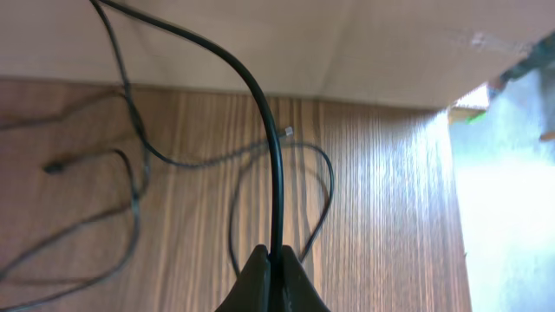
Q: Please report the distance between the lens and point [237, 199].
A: Its depth is about 27.0 cm.
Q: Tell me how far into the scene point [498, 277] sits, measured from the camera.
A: Point [498, 277] sits about 110.7 cm away.
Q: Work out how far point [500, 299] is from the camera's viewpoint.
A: I'd estimate 108.3 cm.
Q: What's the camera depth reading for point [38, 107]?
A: It's 28.4 cm away.
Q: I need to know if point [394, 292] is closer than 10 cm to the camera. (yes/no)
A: no
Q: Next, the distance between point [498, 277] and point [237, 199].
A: The distance is about 132.3 cm.
